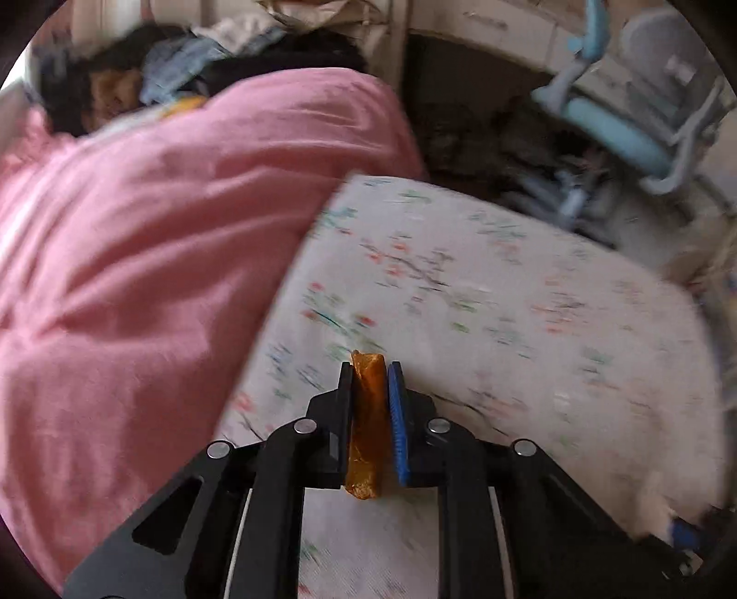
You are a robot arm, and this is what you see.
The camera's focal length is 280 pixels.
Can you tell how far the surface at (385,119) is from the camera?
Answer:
12.0 inches
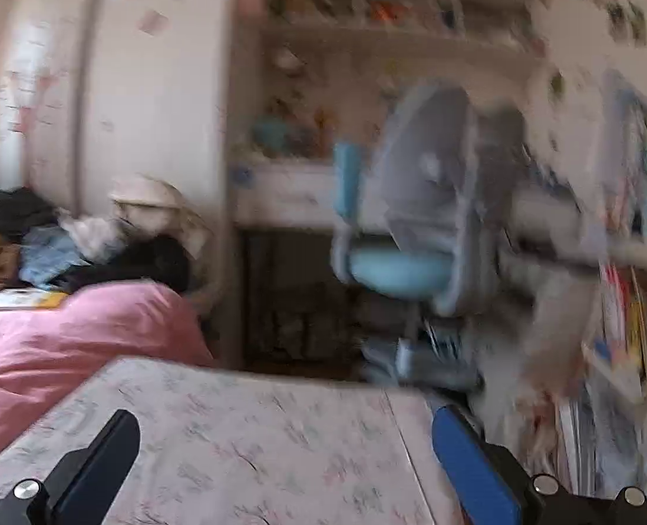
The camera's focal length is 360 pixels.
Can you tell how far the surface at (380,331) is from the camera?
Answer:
56.3 inches
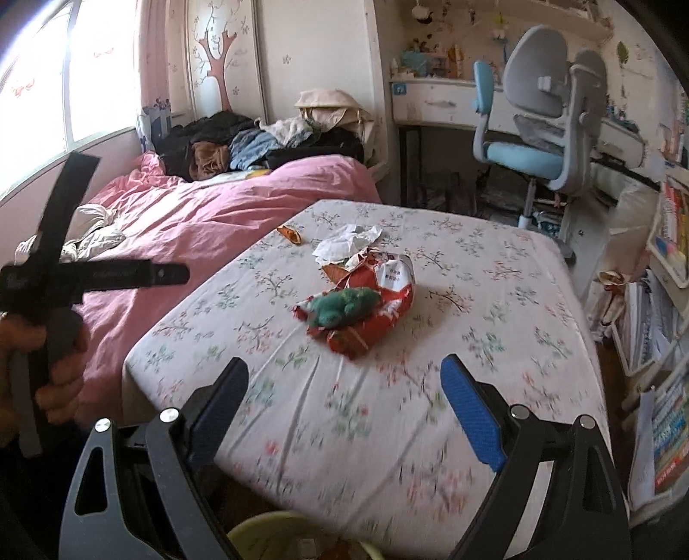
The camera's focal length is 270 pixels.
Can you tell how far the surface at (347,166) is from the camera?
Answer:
27.4 inches
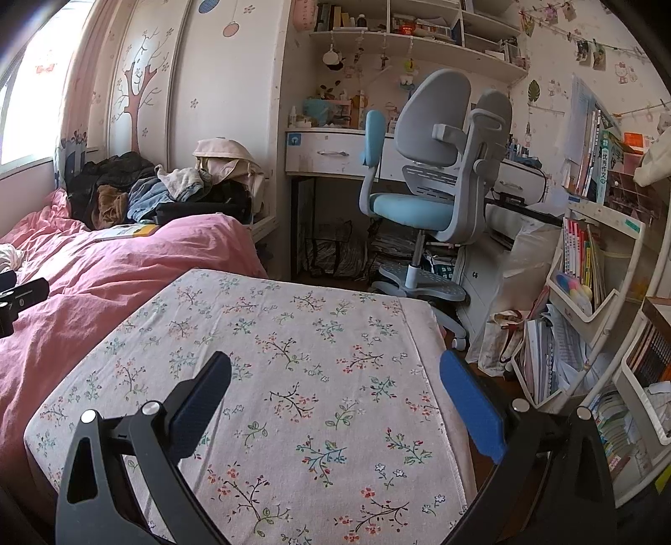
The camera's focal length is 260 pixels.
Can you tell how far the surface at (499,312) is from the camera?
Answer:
29.4 inches
